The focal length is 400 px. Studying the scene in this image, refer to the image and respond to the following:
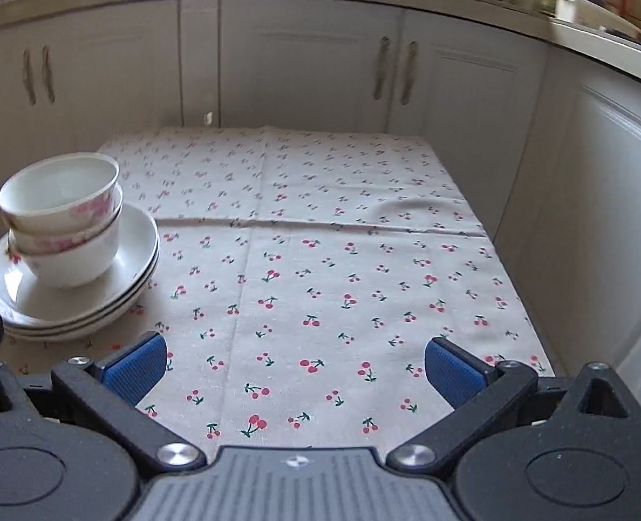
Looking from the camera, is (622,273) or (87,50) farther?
(87,50)

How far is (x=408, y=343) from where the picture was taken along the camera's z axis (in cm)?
32.2

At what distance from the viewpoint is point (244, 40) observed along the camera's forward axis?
0.741m

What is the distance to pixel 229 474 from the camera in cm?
4.9

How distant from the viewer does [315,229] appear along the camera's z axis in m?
0.442

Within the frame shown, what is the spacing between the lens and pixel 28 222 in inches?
9.38

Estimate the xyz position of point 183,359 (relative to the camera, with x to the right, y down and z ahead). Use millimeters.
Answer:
(-104, 77, 290)

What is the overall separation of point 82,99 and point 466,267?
89.3 centimetres

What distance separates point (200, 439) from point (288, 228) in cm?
25.7

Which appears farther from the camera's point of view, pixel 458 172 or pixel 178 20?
pixel 458 172

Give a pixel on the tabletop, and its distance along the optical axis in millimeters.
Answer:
(365, 264), 401 millimeters

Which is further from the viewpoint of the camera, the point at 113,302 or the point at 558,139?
the point at 558,139

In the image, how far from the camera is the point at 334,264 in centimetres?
39.8

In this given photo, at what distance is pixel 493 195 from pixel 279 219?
775 millimetres

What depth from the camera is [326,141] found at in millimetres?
643

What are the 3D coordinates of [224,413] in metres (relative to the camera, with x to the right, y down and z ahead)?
(-0.065, 0.106, 0.258)

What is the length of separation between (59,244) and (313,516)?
296mm

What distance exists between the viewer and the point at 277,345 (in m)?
0.312
